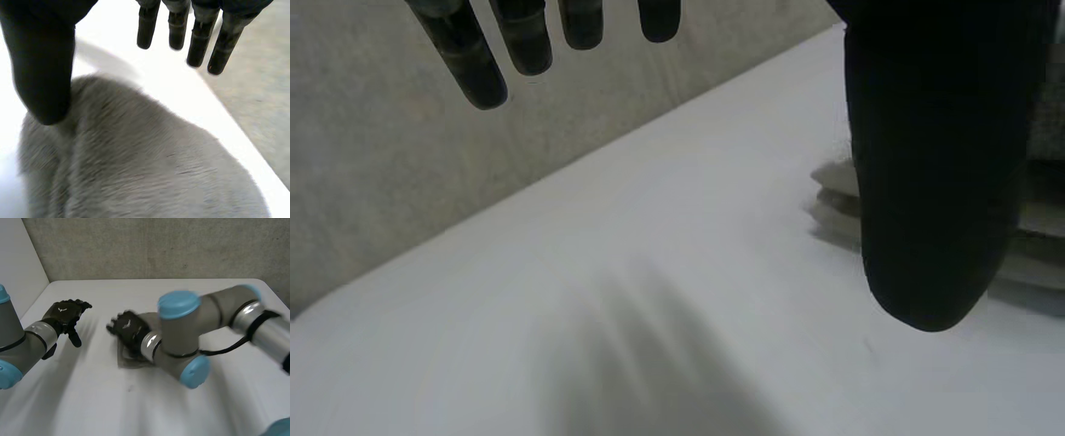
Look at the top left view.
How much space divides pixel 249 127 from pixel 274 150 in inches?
3.84

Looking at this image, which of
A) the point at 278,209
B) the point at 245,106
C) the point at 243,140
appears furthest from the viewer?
the point at 245,106

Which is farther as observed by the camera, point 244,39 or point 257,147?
point 244,39

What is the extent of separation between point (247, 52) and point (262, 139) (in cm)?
32.1

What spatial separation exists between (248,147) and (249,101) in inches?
7.36

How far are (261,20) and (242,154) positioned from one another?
50.7 cm

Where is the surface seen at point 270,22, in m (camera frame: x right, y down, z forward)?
(0.441, -0.295, 0.614)

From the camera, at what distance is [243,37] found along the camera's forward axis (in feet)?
2.217

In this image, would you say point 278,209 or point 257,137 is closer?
point 278,209

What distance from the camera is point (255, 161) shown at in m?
0.465

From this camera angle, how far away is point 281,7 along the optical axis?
0.596 m

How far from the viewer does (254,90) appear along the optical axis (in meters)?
0.603

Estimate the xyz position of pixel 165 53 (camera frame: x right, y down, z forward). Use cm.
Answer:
(6.5, -15.8, 52.5)

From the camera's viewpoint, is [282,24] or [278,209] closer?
[278,209]

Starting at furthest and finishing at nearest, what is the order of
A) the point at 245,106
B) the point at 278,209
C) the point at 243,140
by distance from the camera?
the point at 245,106 → the point at 243,140 → the point at 278,209

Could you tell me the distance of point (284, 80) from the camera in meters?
0.541

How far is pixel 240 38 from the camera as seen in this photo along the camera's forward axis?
68.5 centimetres

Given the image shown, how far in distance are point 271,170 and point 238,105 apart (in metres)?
0.230

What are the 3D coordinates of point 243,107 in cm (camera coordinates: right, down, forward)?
(34.9, 0.1, 61.8)

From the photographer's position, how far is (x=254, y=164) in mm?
450

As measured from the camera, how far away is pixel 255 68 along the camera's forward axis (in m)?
0.617

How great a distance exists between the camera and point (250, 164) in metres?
0.431

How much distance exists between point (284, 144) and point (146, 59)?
459mm
